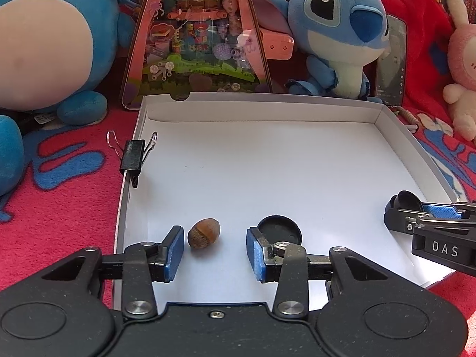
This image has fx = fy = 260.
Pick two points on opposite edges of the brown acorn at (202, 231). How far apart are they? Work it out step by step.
Actual size ≈ 1.8 cm
Opposite edges: (198, 221), (209, 245)
Size in the image = √((209 - 198)² + (245 - 221)²) = 26 px
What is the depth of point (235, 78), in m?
0.285
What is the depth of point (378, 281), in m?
0.064
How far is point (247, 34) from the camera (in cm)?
24.4
